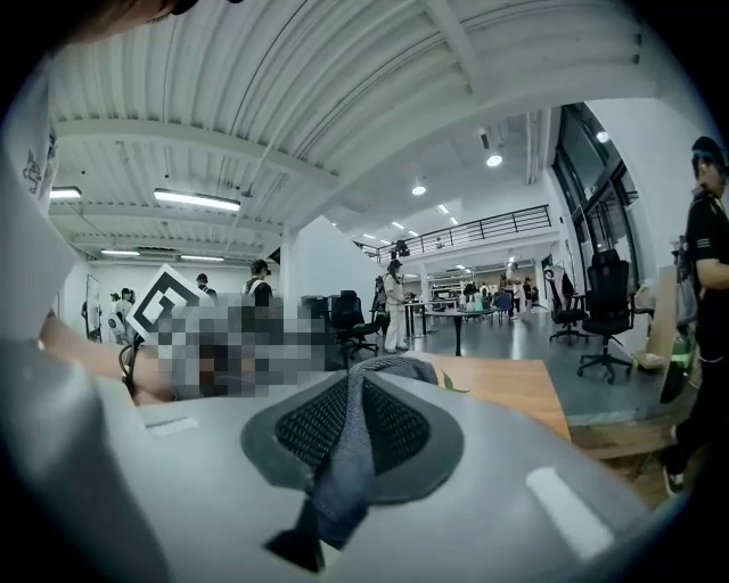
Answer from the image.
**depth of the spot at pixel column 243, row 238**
The spot at pixel column 243, row 238 sits about 377.9 centimetres away.

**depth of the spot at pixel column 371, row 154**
The spot at pixel column 371, row 154 sits about 164.7 centimetres away.

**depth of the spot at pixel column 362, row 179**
The spot at pixel column 362, row 179 sits about 189.4 centimetres away.

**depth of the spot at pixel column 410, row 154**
The spot at pixel column 410, row 154 sits about 149.0 centimetres away.

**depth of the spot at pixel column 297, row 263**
The spot at pixel column 297, row 263 sits about 344.3 centimetres away.

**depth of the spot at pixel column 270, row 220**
The spot at pixel column 270, row 220 sits about 315.6 centimetres away.

